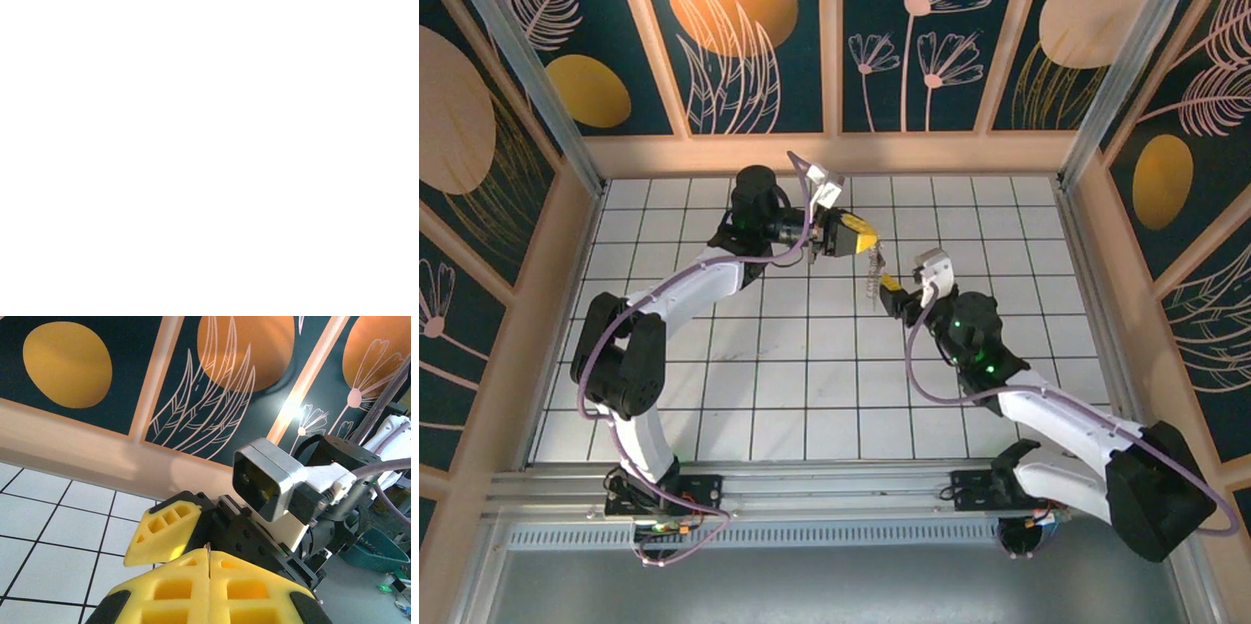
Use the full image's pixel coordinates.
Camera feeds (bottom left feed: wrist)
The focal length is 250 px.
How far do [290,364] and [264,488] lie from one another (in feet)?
1.834

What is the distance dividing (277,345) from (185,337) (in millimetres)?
214

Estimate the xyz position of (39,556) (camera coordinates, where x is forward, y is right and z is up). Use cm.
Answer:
(39.7, -26.1, -13.4)

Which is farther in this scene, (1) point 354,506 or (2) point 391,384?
(2) point 391,384

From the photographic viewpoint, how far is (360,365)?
637 mm

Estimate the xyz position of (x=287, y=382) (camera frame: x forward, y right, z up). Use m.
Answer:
(0.632, 0.208, 0.223)

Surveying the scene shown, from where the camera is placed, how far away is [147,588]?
66 mm

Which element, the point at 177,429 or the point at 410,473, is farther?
the point at 177,429

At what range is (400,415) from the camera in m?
0.379

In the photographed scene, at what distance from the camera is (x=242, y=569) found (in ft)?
0.249

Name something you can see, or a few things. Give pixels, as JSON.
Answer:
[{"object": "keyring", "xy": [209, 549]}]

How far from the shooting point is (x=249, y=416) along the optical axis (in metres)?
0.663

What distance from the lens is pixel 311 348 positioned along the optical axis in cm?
59.9

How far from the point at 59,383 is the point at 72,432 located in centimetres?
11.6

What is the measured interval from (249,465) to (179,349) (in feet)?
1.614

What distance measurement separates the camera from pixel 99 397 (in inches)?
23.07

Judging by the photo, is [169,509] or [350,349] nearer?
[169,509]

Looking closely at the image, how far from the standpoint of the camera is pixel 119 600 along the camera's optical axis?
6.0cm
